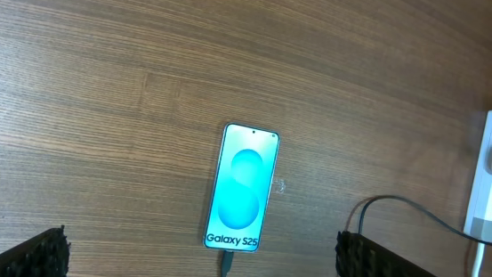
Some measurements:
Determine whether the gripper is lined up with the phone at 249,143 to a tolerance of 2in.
No
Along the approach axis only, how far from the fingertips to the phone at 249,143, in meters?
0.234
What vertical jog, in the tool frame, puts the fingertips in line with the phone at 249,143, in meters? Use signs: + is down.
0.077
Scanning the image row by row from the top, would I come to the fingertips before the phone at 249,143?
No
